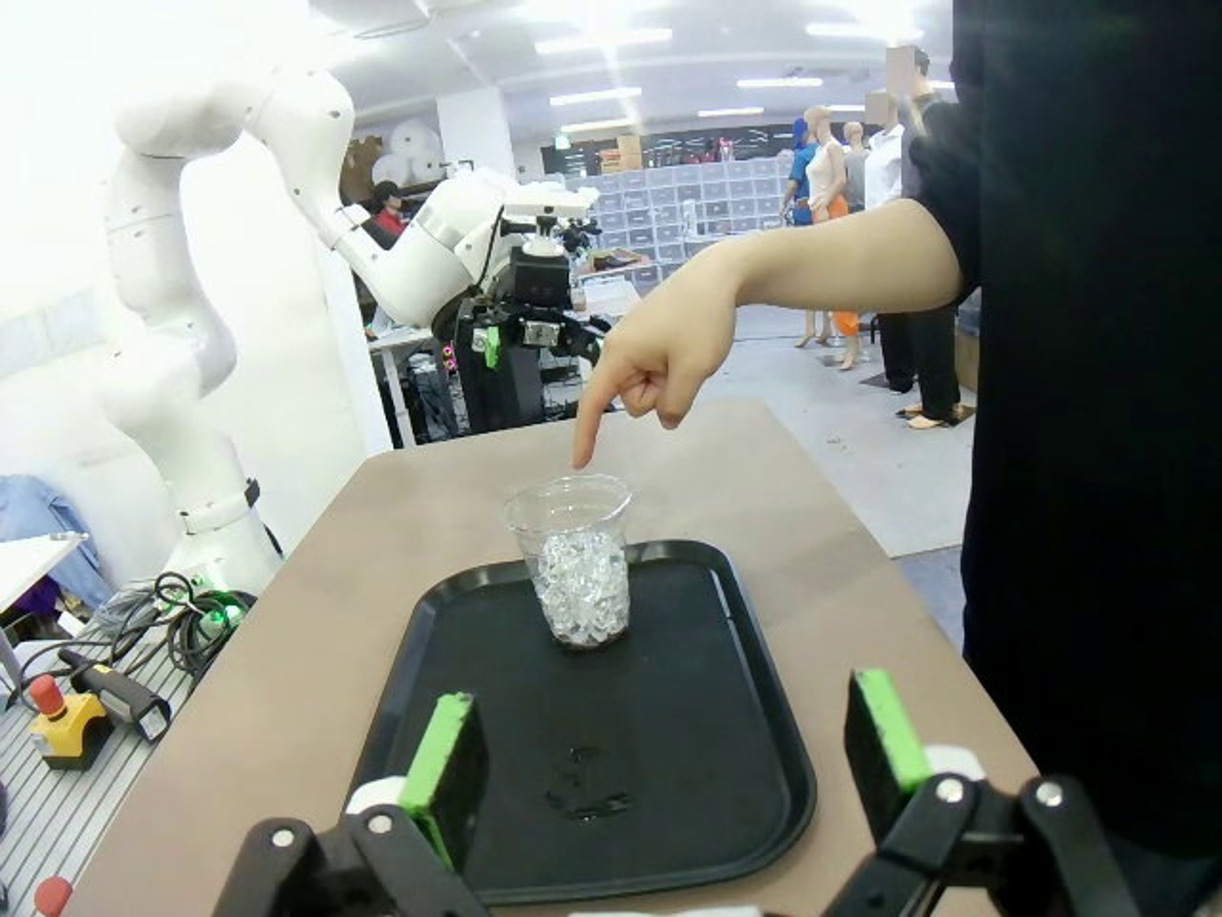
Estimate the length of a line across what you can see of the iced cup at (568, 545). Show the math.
Physical span ≈ 11.4 cm
Opposite edges: (568, 478), (568, 644)
Span in the image = 644 - 478 = 166 px
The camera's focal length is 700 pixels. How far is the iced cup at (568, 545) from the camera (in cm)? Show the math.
Depth = focal length * physical span / span in the image = 700 * 11.4 / 166 = 48.1 cm
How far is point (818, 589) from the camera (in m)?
0.480
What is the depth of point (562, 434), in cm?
93.2
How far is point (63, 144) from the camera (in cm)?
154.2
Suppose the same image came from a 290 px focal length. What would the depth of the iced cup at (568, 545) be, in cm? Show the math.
Depth = focal length * physical span / span in the image = 290 * 11.4 / 166 = 19.9 cm
